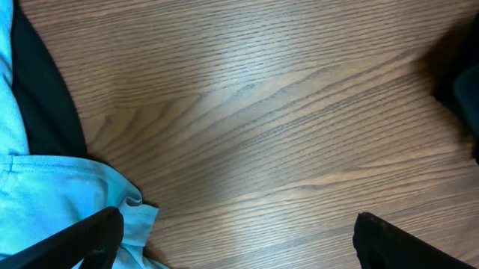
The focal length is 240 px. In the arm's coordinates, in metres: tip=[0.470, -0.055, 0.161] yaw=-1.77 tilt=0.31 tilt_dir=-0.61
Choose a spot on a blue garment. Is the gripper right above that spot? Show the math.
Blue garment: at (57, 189)
Spot straight below the gripper: (219, 140)
Error right in the picture ≈ -0.149 m
Error up in the picture ≈ -0.037 m
Picture right, in the arm's axes = (cos(yaw), sin(yaw)) = (cos(-1.77), sin(-1.77)) = (-0.198, -0.980)
Picture up, in the arm's axes = (-sin(yaw), cos(yaw)) = (0.980, -0.198)
Move = error right × picture right + error up × picture up = -0.149 × (-0.198, -0.980) + (-0.037) × (0.980, -0.198) = (-0.007, 0.153) m
Goal = tip + move = (0.470, -0.055) + (-0.007, 0.153) = (0.463, 0.098) m
Length of the move = √((-0.007)² + 0.153²) = 0.153 m
Lined up (within 0.02 m)? 0.153 ≥ 0.02, so no
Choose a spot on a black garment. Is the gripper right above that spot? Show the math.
Black garment: at (55, 137)
Spot straight below the gripper: (219, 140)
Error right in the picture ≈ -0.152 m
Error up in the picture ≈ 0.009 m
Picture right, in the arm's axes = (cos(yaw), sin(yaw)) = (cos(-1.77), sin(-1.77)) = (-0.198, -0.980)
Picture up, in the arm's axes = (-sin(yaw), cos(yaw)) = (0.980, -0.198)
Move = error right × picture right + error up × picture up = -0.152 × (-0.198, -0.980) + 0.009 × (0.980, -0.198) = (0.039, 0.147) m
Goal = tip + move = (0.470, -0.055) + (0.039, 0.147) = (0.509, 0.092) m
Length of the move = √(0.039² + 0.147²) = 0.152 m
Lined up (within 0.02 m)? 0.152 ≥ 0.02, so no
